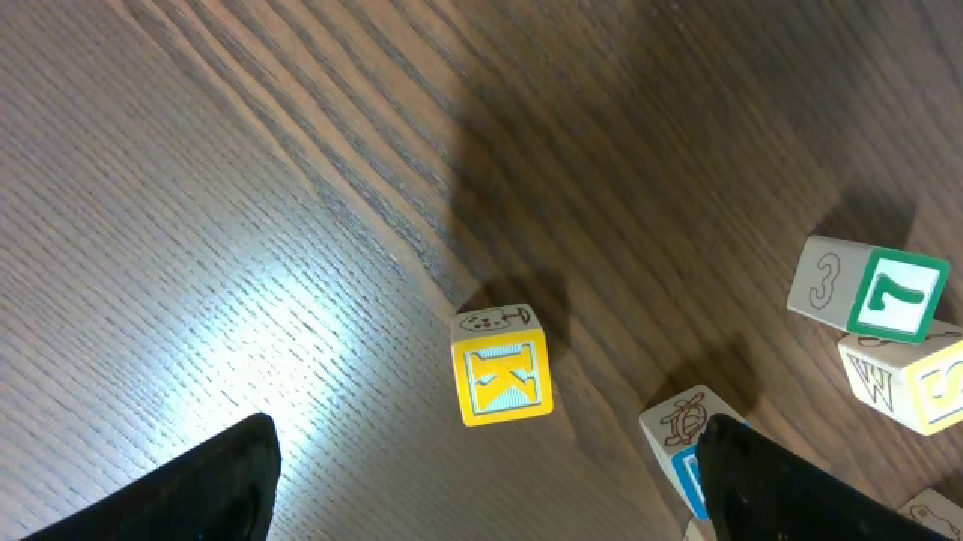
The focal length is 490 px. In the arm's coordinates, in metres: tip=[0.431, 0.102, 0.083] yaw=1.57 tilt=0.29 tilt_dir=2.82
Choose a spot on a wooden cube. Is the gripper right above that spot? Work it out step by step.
Wooden cube: pixel (500, 352)
Spot straight below the gripper: (463, 344)
Gap right in the image ≈ 0.012 m
Gap up in the image ≈ -0.002 m
Image right, in the arm's axes = (cos(yaw), sin(yaw)) = (cos(1.57), sin(1.57)) = (0.001, 1.000)
Image up, in the arm's axes = (-sin(yaw), cos(yaw)) = (-1.000, 0.001)
Move = gap right * image right + gap up * image up = 0.012 * (0.001, 1.000) + (-0.002) * (-1.000, 0.001) = (0.002, 0.012) m
New position = tip + move = (0.431, 0.102) + (0.002, 0.012) = (0.433, 0.114) m
Distance to move = sqrt(0.002^2 + 0.012^2) = 0.012 m
Lined up (within 0.02 m)? 0.012 < 0.02, so yes
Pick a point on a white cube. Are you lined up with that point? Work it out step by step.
White cube: pixel (867, 287)
Spot straight below the gripper: (463, 344)
Gap right in the image ≈ 0.133 m
Gap up in the image ≈ 0.019 m
Image right, in the arm's axes = (cos(yaw), sin(yaw)) = (cos(1.57), sin(1.57)) = (0.001, 1.000)
Image up, in the arm's axes = (-sin(yaw), cos(yaw)) = (-1.000, 0.001)
Move = gap right * image right + gap up * image up = 0.133 * (0.001, 1.000) + 0.019 * (-1.000, 0.001) = (-0.019, 0.133) m
New position = tip + move = (0.431, 0.102) + (-0.019, 0.133) = (0.412, 0.235) m
Distance to move = sqrt((-0.019)^2 + 0.133^2) = 0.134 m
Lined up (within 0.02 m)? 0.134 >= 0.02, so no
